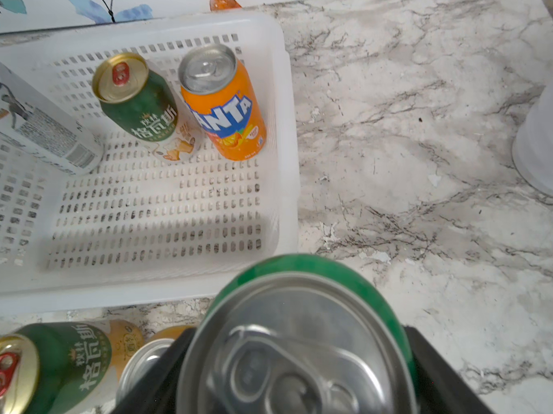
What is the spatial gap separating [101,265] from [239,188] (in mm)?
171

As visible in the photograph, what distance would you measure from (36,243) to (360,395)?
388 millimetres

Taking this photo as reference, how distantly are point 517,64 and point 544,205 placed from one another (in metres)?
0.185

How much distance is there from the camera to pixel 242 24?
0.281m

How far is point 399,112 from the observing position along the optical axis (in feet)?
1.095

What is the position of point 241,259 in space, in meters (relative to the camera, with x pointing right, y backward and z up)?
(-0.036, -0.295, -0.051)

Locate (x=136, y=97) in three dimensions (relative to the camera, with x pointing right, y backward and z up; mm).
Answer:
(-123, -244, 91)

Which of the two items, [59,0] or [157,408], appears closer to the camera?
[157,408]

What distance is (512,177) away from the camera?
288 millimetres

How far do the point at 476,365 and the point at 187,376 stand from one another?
28.1 centimetres

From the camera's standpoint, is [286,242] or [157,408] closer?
[157,408]

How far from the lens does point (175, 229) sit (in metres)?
0.319

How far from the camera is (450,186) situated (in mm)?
295

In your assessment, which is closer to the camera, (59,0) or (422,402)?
(422,402)

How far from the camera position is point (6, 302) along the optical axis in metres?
0.210

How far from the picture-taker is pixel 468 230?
0.913 ft

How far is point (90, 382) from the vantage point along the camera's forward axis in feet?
0.709
